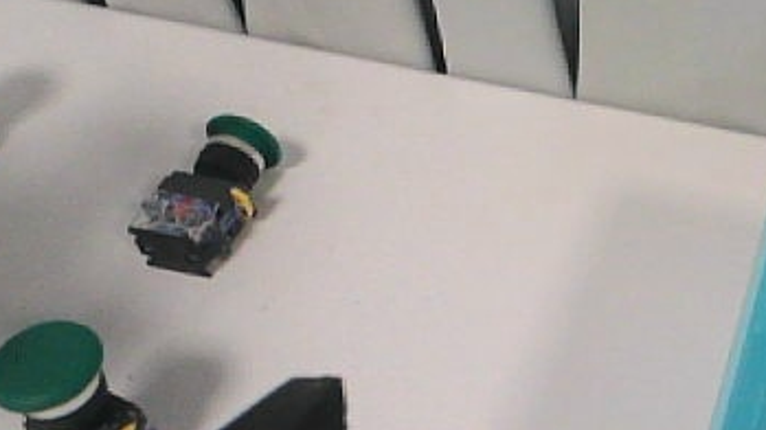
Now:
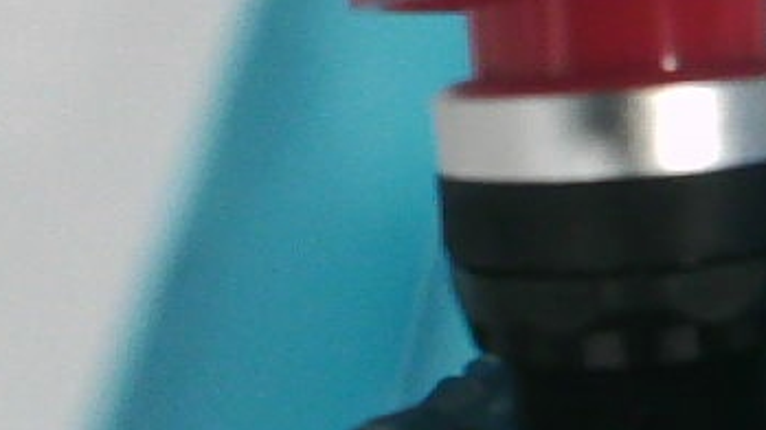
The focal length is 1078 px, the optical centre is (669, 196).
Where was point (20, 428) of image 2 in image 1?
out of view
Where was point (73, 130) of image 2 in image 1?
out of view
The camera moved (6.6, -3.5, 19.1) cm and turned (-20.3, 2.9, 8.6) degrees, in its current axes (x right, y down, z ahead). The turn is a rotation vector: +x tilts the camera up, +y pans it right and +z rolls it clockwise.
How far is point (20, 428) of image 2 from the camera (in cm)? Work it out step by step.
Same point in image 1: out of view, so can't triangulate
Depth by eye ≈ 25.0 cm
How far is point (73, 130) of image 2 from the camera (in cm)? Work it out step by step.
Same point in image 1: out of view, so can't triangulate
Depth by eye ≈ 28.1 cm
